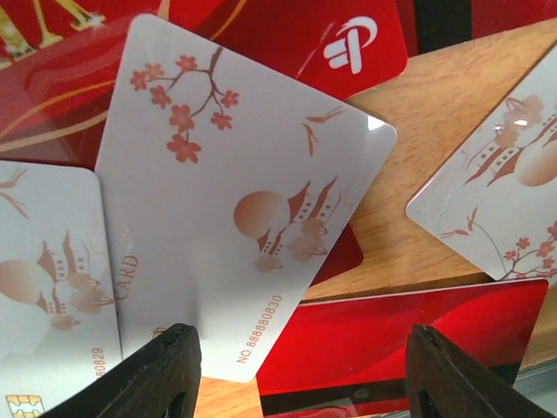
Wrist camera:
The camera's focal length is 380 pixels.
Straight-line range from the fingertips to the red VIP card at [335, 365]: 3 cm.
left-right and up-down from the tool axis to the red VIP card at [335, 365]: Right 1 cm, down 2 cm.
